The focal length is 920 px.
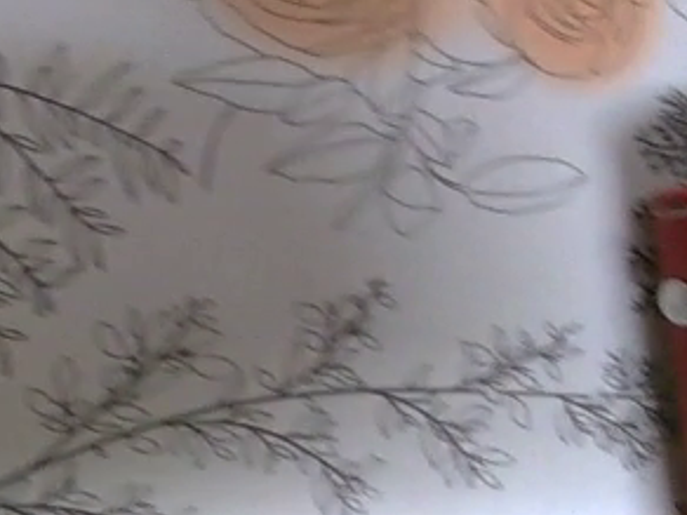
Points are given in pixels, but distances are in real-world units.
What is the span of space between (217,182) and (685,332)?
0.242 ft

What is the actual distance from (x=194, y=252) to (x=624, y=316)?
0.069m

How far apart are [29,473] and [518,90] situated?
0.089 meters

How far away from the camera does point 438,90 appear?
136 mm

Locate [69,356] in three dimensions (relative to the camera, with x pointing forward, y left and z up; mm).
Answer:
(116, 36, -13)

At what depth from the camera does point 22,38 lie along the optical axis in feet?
0.370

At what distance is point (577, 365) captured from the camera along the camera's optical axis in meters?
0.146

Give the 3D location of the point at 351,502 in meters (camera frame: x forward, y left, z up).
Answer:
(0.132, -0.001, -0.035)

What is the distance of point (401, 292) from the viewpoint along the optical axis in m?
0.134

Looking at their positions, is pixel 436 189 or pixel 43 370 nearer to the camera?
pixel 43 370

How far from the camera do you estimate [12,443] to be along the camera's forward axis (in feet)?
0.373

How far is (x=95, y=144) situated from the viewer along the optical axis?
0.117 metres

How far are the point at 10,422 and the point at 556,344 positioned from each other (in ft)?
0.266

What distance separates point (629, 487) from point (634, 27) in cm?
7.2

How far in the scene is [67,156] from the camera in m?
0.115

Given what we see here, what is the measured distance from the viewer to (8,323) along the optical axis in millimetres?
113

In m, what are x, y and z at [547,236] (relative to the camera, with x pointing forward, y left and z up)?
(0.144, -0.030, 0.003)

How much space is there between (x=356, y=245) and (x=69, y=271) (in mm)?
40

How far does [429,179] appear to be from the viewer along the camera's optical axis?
0.136 meters

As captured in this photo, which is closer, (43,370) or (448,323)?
(43,370)
